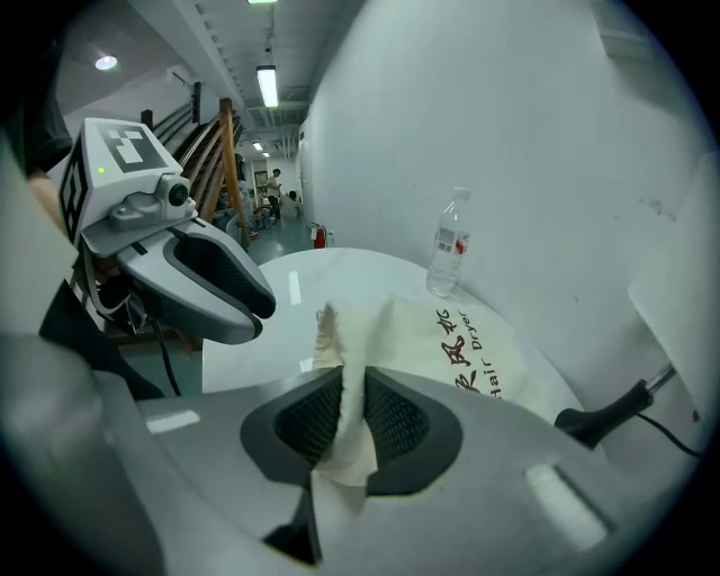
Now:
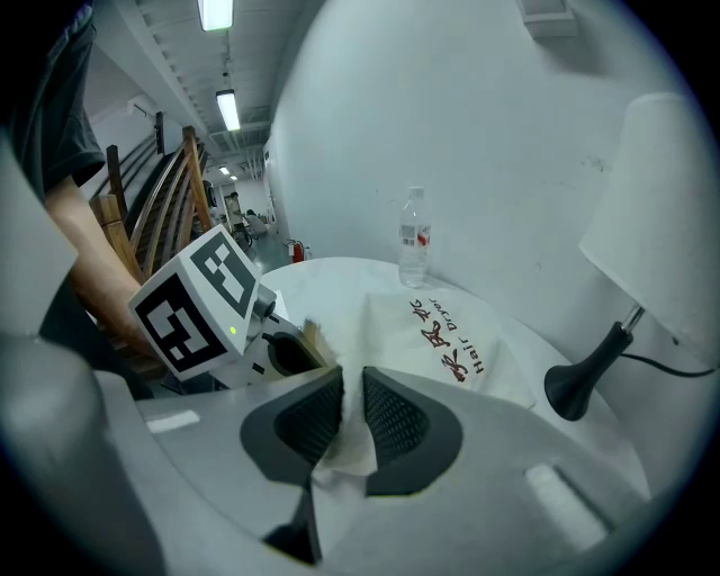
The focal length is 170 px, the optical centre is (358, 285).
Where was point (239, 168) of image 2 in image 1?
[272, 145]
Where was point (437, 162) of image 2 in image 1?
[486, 166]
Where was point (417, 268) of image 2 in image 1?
[448, 276]
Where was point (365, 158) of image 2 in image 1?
[406, 150]
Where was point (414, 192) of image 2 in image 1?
[459, 194]
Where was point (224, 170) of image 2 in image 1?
[257, 146]
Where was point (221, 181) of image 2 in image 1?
[253, 156]
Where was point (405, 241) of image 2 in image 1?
[441, 245]
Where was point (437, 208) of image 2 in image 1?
[478, 216]
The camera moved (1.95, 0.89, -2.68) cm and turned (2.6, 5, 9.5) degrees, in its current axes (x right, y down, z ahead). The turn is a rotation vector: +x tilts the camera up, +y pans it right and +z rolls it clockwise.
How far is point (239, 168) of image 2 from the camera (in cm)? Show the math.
Same point in image 1: (272, 145)
Lens distortion: too large to triangulate
Depth ~ 320.5 cm
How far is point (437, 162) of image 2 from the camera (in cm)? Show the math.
Same point in image 1: (486, 166)
Lens distortion: too large to triangulate
Depth ~ 32.4 cm
